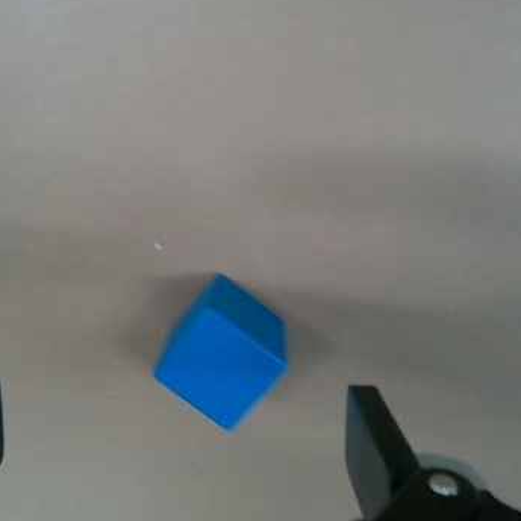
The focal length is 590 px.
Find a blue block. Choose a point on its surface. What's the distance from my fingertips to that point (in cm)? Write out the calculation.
Where the fingertips would meet: at (180, 399), depth ≈ 16.4 cm
Blue block: at (221, 352), depth ≈ 28.6 cm
Ahead = object depth - fingertip depth = 28.6 - 16.4 = 12.2 cm
Right of the fingertips ≈ 1.2 cm
Down from the fingertips ≈ 2.1 cm
Straight-line distance = √(ahead² + right² + down²) = √(12.2² + 1.2² + 2.1²) = 12.4 cm
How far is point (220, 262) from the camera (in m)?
0.327
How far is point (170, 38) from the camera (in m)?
0.304
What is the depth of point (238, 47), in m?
0.302
